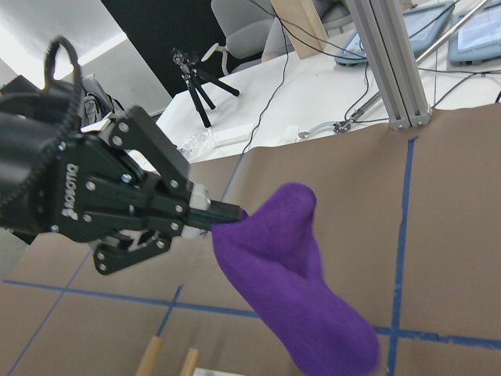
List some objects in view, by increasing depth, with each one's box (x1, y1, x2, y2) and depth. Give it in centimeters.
aluminum extrusion post: [348, 0, 431, 129]; 53.3 cm
clear plastic bag: [178, 128, 214, 161]; 123.2 cm
black mini tripod: [171, 49, 240, 128]; 128.2 cm
gray office chair: [201, 0, 273, 75]; 233.5 cm

